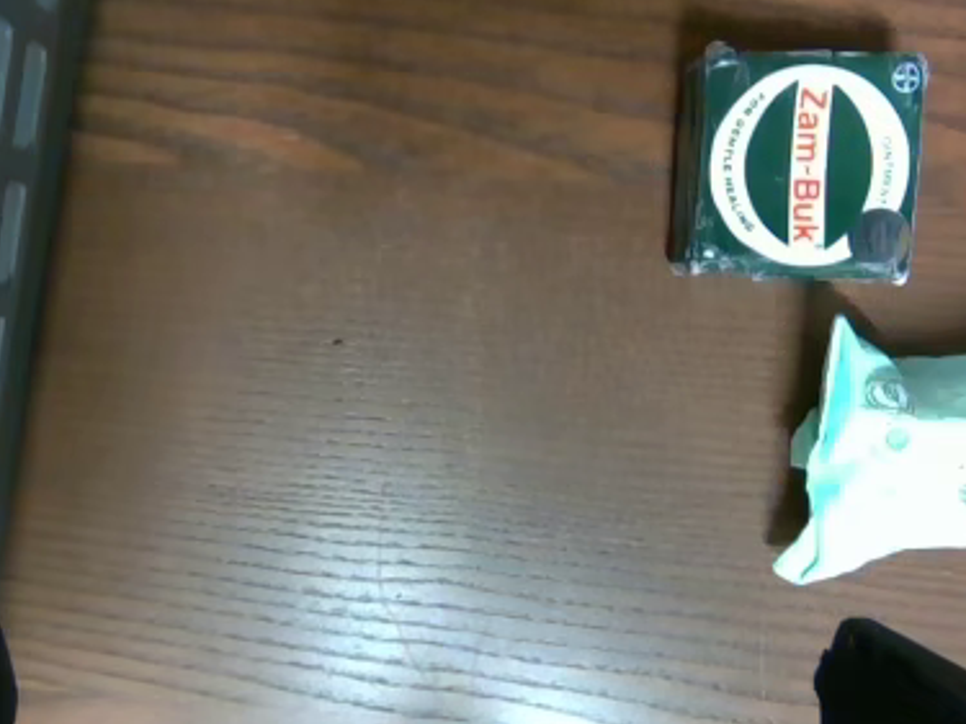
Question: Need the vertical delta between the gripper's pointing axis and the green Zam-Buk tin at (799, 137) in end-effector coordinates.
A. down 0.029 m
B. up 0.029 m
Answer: B

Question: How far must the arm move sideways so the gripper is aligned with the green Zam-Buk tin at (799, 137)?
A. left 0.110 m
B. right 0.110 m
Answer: B

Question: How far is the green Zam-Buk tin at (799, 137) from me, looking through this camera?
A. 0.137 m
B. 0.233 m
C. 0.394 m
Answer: B

